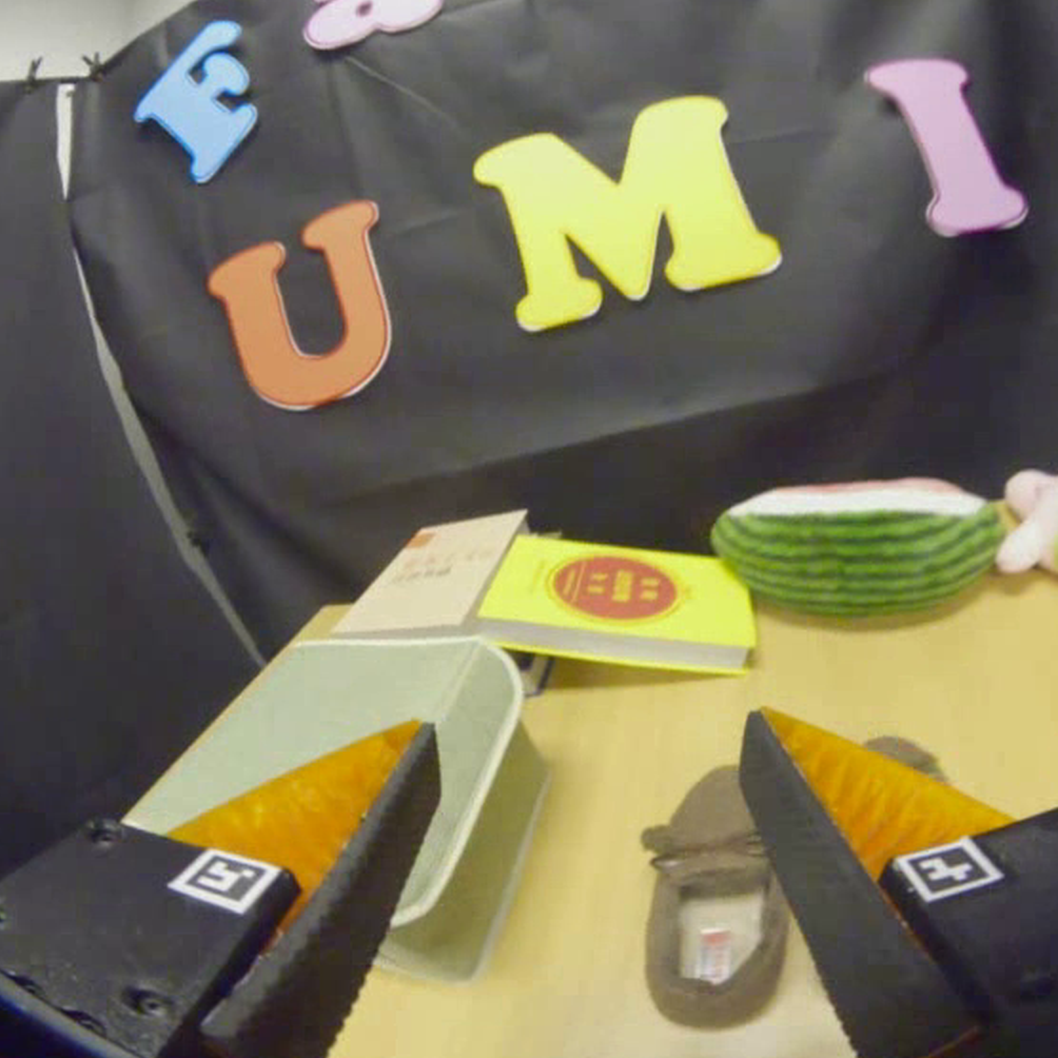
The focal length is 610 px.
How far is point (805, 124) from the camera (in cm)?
64.4
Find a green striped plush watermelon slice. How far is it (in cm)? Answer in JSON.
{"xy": [855, 550], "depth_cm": 49.3}
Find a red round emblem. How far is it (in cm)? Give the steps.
Location: (617, 588)
Edge pixels: (552, 581), (677, 595)
Apparent size = √((677 - 552)² + (595 - 581)²) = 126 px
Physical size ≈ 12.7 cm
Depth = focal length × physical size / apparent size = 610 × 12.7 / 126 = 61.5 cm
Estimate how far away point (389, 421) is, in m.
0.88
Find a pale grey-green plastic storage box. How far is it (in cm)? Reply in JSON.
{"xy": [339, 687], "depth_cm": 44.8}
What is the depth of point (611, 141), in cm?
70.6
